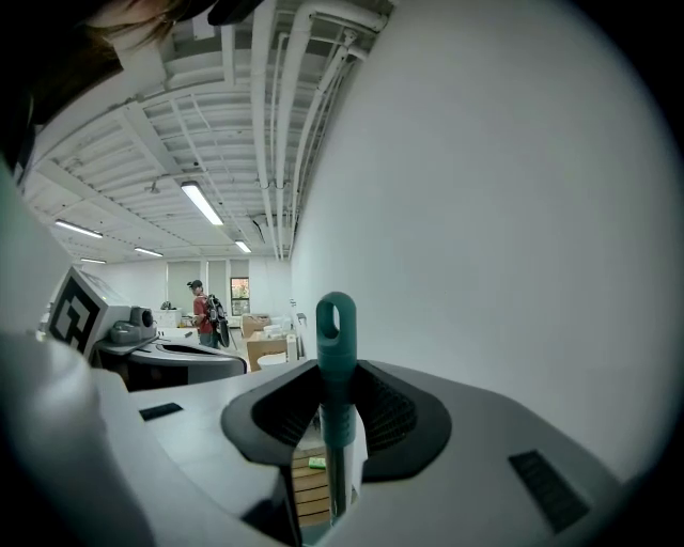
**Question:** Find a teal handle. Give the pixel, then the depth in inches.
**Answer:** (336,362), 4 inches

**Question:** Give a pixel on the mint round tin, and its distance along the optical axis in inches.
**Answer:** I don't see the mint round tin anywhere in the frame.

